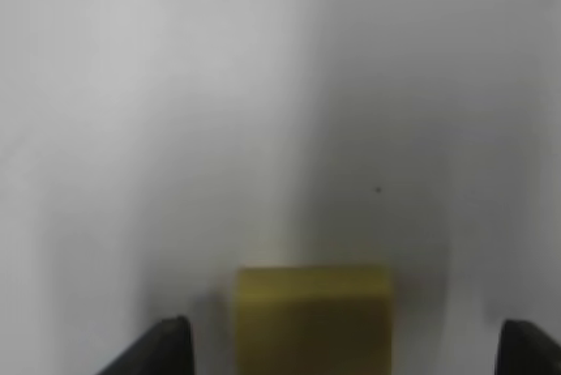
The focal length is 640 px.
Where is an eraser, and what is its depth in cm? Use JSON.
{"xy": [312, 323], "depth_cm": 12.5}
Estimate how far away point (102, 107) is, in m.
0.12
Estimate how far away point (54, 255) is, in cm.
13.0
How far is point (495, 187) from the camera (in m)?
0.13
